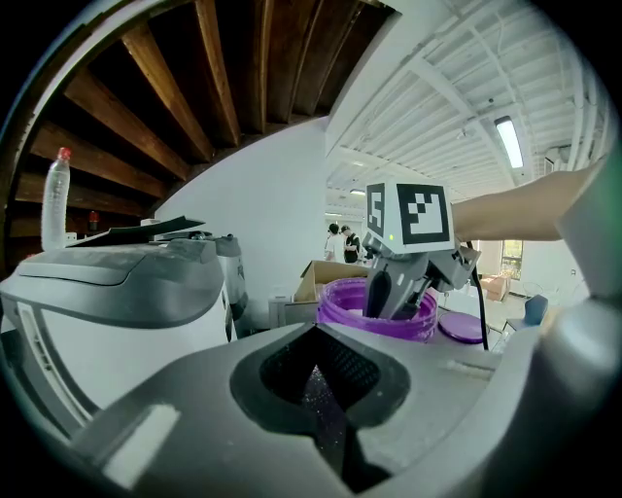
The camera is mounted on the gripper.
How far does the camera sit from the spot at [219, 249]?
2.5 ft
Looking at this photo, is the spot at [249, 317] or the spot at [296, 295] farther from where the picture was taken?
The spot at [249, 317]
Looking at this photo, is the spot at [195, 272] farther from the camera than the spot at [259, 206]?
No
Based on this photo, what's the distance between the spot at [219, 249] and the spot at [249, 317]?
3.2 ft
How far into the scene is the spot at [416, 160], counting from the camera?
6.7 ft
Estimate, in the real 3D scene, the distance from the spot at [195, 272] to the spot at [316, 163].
5.1 ft
